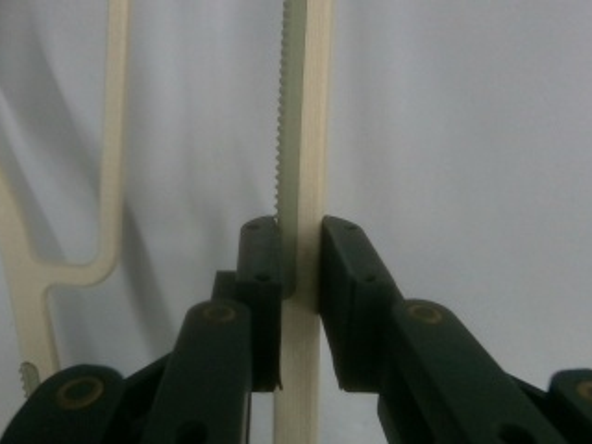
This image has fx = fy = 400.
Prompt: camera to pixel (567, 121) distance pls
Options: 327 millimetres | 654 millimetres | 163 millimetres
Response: 163 millimetres

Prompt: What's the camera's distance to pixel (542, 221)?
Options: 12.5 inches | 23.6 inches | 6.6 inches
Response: 6.6 inches

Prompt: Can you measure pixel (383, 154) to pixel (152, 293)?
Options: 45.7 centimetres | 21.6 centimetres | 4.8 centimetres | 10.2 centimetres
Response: 10.2 centimetres

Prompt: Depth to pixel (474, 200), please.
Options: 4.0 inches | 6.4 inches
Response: 6.4 inches

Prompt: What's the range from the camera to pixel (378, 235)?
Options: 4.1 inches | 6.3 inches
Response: 6.3 inches

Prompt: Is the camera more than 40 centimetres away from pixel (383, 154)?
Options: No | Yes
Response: No

